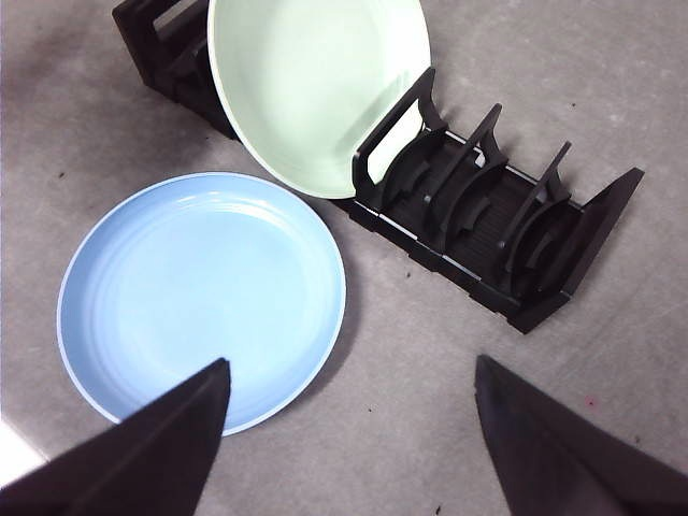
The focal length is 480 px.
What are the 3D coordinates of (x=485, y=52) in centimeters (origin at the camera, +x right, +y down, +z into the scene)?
(13.1, -20.2, 48.2)

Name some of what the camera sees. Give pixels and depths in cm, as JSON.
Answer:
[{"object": "green plate", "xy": [311, 86], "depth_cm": 36.9}, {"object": "blue plate", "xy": [198, 289], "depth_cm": 36.3}]

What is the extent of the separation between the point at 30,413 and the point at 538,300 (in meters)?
0.35

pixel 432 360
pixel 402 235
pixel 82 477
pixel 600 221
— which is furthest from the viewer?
pixel 402 235

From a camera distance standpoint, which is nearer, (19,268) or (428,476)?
(428,476)

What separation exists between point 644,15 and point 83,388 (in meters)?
0.62

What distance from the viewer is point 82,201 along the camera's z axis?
1.303ft

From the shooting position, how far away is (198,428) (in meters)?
0.10

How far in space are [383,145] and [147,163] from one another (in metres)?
0.20

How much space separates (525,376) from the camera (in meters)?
0.35

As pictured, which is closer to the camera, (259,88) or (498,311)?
(259,88)

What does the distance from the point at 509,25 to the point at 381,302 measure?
0.33 metres

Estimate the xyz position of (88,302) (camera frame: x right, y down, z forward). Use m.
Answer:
(-0.185, 0.032, 0.342)

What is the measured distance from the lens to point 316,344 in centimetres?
34.3

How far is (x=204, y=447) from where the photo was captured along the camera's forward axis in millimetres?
104

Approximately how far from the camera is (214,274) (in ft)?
1.21

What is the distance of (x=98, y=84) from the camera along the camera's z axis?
17.58 inches

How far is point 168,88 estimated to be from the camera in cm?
42.9
